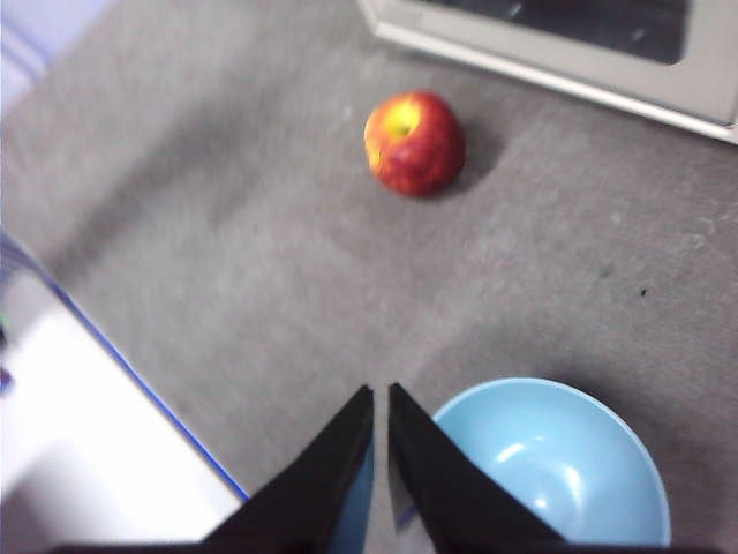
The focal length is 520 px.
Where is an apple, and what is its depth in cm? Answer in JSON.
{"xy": [413, 135], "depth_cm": 35.4}
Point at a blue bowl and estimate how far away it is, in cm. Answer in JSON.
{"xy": [551, 444], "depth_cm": 29.7}
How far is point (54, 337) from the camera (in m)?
0.477
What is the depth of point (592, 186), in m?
0.360
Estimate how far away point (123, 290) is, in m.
0.472
